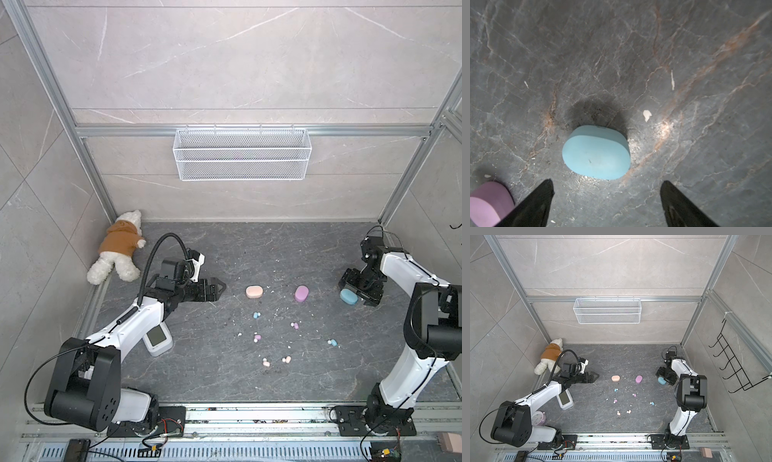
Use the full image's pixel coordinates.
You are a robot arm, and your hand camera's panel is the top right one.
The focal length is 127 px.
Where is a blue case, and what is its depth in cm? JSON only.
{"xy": [596, 152], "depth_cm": 10.5}
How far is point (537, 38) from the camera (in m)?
0.103
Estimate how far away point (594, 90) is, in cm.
11.4
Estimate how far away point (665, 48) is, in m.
0.098
